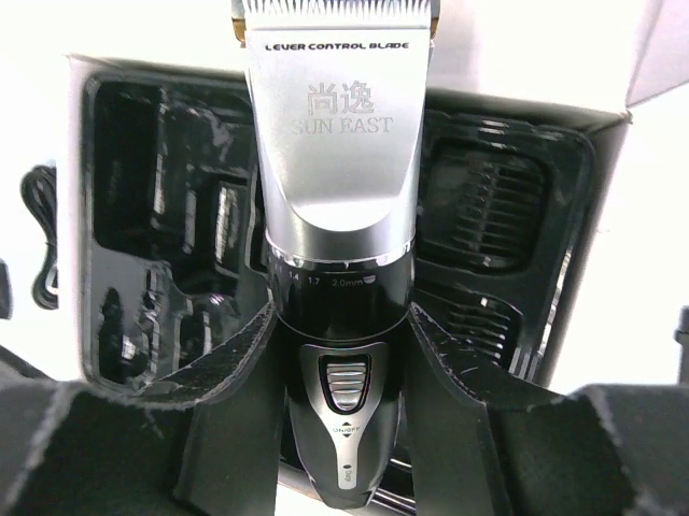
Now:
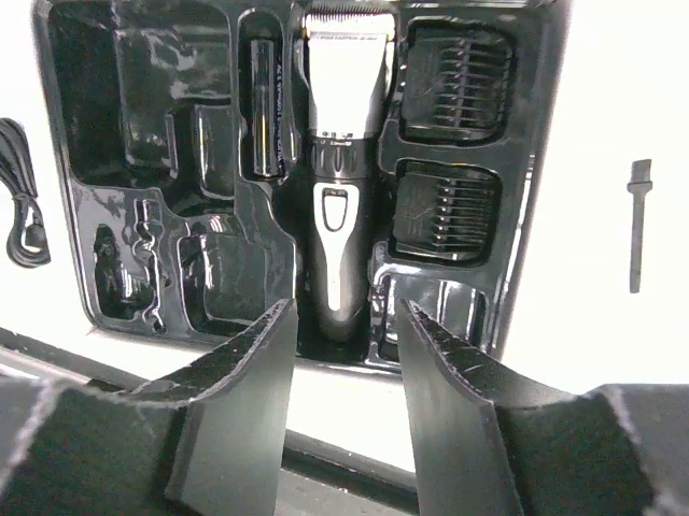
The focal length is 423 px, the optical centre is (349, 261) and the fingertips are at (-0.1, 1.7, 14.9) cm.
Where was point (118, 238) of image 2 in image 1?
[124, 303]
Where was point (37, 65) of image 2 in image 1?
[78, 134]
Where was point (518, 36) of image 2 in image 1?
[552, 167]
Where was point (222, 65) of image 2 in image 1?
[250, 145]
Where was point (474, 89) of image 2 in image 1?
[499, 215]
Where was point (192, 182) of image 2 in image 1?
[205, 257]
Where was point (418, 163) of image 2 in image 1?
[428, 284]
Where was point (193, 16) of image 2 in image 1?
[228, 101]
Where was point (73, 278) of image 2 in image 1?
[75, 335]
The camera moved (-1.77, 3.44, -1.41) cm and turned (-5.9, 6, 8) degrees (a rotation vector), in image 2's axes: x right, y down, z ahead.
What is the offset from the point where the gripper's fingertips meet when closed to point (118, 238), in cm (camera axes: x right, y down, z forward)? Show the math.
Same point in image 1: (124, 303)
Lens distortion: small
Without the rotation = (124, 303) rotated by (5.9, -6, -8) degrees = (72, 296)
Disparity in y = 296 - 238 = 58 px
Pixels from centre = 296 - 261 = 35 px
Depth = (focal length * move down - pixels from centre * move ahead) / disparity = (423 * 3.44 - 35 * (-1.41)) / 58 = (1455.12 - (-49.35)) / 58 = 1504.47 / 58 = 25.9 cm
Right of the camera = (x - centre x) * depth / focal length = (118 - 349) * 25.9 / 423 = -14.1 cm
Down from the camera = (y - centre y) * depth / focal length = (238 - 261) * 25.9 / 423 = -1.4 cm
Offset = (right, down, depth) - fingertips = (-14.1, -1.4, 25.9) - (-0.1, 1.7, 14.9) = (-14.0, -3.1, 11.0) cm
If I closed now, would that point be between the fingertips? no
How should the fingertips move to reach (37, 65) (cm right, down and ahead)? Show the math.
Same point in image 1: (78, 134)
Lens distortion: small
Without the rotation = (78, 134) rotated by (5.9, -6, -8) degrees = (-21, 120)
Disparity in x = -21 - 37 = -58 px
Pixels from centre = -21 - 349 = -370 px
Depth = (focal length * move right - pixels from centre * move ahead) / disparity = (423 * (-1.77) - (-370) * (-1.41)) / (-58) = (-748.71 - 521.7) / (-58) = -1270.41 / (-58) = 21.9 cm
Right of the camera: about -16.4 cm
Down from the camera: about -10.3 cm
Offset = (right, down, depth) - fingertips = (-16.4, -10.3, 21.9) - (-0.1, 1.7, 14.9) = (-16.3, -12.0, 7.0) cm
If I closed now, would that point be between the fingertips? no
